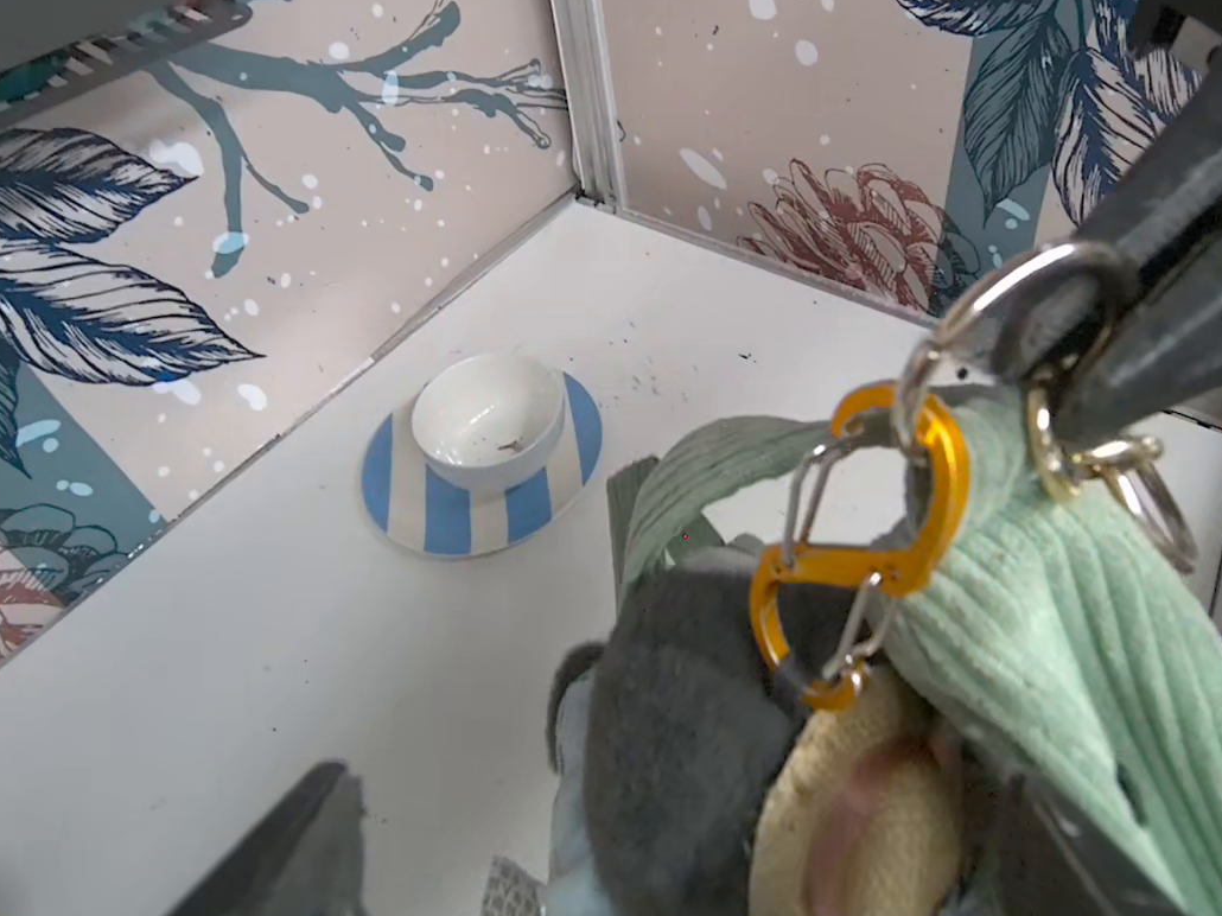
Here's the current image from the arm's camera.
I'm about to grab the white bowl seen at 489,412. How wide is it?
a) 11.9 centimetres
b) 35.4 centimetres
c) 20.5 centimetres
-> a
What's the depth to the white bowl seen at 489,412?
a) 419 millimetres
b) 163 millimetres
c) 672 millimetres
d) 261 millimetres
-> c
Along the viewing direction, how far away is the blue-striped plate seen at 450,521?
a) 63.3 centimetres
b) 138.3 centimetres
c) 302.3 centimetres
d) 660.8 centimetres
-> a
